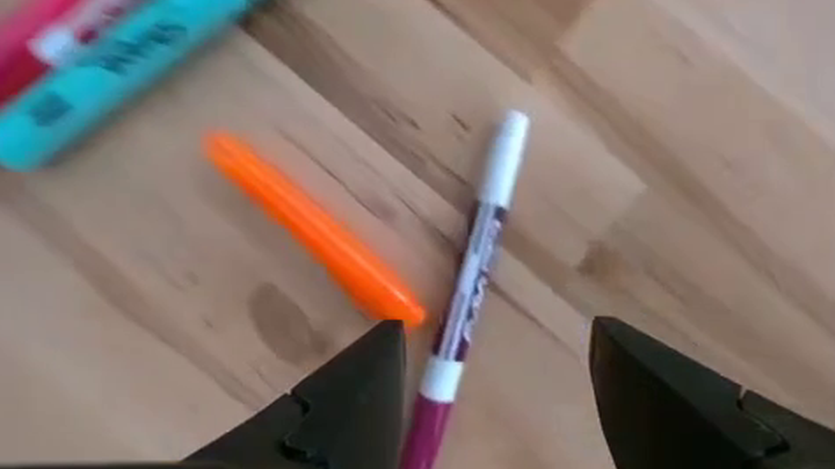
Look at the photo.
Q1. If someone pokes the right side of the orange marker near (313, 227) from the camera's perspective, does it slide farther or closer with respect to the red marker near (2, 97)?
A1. Closer.

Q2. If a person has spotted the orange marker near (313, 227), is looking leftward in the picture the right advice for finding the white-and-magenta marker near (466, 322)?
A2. No.

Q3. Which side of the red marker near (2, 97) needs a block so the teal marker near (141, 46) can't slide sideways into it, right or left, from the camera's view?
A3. Right.

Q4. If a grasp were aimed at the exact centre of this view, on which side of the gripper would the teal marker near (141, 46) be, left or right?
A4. Left.

